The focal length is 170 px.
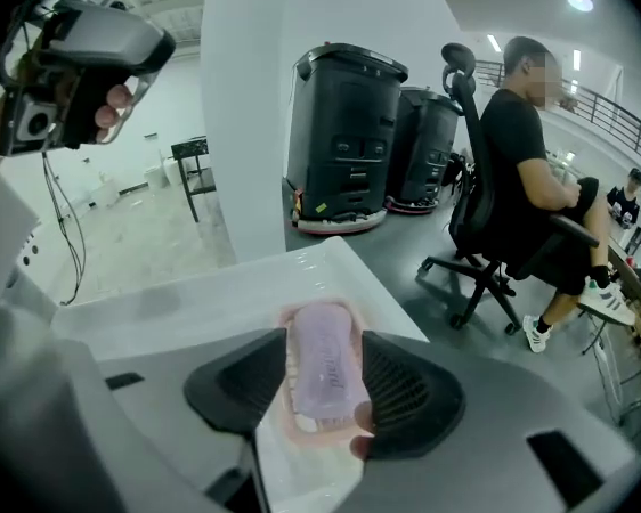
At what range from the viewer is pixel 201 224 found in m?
1.609

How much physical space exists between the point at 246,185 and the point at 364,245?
76.9 centimetres

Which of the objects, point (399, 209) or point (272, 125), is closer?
point (272, 125)

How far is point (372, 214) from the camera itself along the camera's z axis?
1129mm

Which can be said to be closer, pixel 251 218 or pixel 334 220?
pixel 251 218

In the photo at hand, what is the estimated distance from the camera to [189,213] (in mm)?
1757

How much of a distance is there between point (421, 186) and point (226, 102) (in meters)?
1.454

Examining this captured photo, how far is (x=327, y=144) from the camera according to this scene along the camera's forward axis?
747 millimetres

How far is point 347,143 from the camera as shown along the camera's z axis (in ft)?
2.488

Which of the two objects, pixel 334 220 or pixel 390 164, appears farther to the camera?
pixel 390 164

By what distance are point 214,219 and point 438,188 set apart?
2318 millimetres

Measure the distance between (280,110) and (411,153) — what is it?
3.695ft

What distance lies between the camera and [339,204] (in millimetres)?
974

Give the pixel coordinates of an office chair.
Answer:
(479, 168)

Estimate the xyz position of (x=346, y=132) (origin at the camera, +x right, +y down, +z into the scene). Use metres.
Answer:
(0.125, -0.607, 0.725)

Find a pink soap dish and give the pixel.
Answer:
[303, 436]

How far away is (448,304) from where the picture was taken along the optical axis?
0.759m

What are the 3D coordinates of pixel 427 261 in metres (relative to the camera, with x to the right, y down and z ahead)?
(0.601, 0.033, 0.877)

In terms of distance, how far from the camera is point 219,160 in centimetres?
47.3
